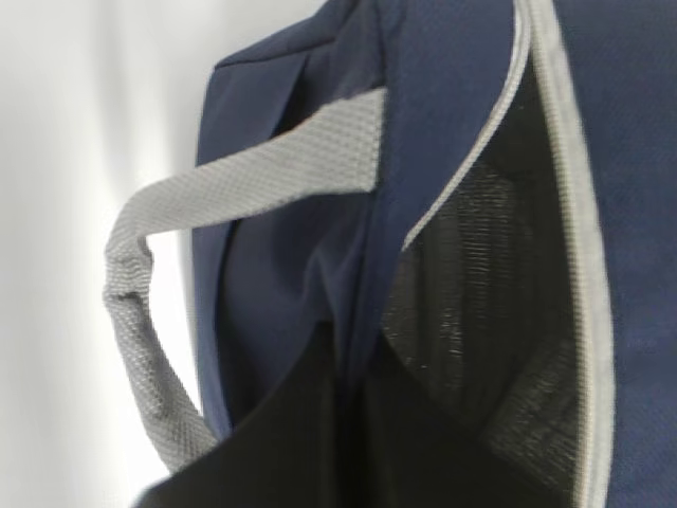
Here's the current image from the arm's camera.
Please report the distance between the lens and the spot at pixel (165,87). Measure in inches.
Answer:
12.1
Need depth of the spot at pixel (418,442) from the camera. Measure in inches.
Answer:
2.8
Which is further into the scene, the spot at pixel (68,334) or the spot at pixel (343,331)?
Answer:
spot at pixel (68,334)
